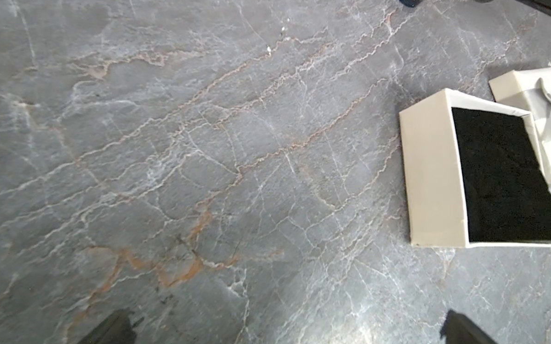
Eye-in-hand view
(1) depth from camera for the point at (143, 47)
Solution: ~132 mm
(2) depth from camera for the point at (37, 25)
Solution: ~119 mm
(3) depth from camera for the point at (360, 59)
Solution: ~175 mm
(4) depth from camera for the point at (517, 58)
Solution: ~236 mm
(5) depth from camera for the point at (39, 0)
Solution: ~120 mm
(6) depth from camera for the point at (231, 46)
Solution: ~147 mm
